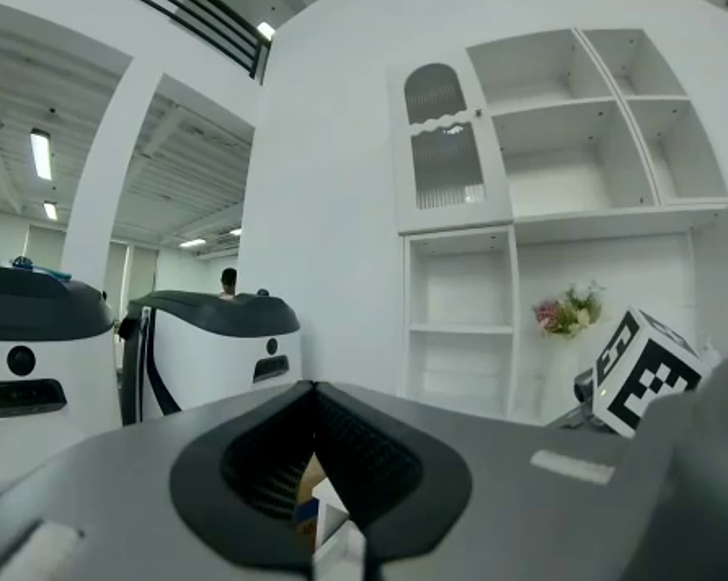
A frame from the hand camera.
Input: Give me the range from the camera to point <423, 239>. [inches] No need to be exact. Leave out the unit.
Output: 26
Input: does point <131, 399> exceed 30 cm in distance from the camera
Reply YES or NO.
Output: YES
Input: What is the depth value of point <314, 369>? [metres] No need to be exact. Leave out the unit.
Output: 1.06
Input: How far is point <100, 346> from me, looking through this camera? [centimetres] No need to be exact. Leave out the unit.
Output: 33
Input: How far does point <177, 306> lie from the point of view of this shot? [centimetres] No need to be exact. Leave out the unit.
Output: 58
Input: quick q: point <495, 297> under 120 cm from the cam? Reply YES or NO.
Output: YES
